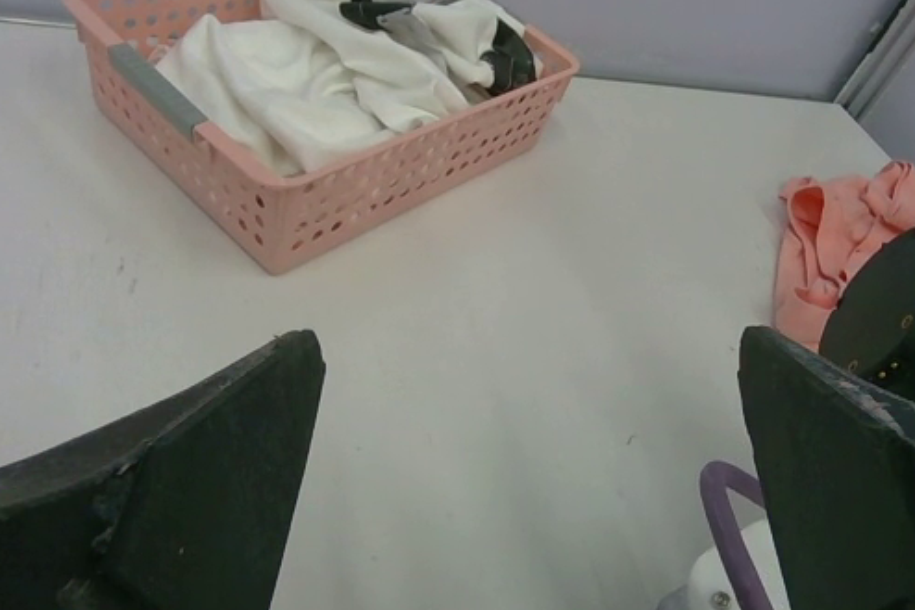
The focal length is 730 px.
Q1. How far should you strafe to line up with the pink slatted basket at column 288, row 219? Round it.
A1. 5 inches left

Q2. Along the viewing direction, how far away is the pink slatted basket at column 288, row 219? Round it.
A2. 16 inches

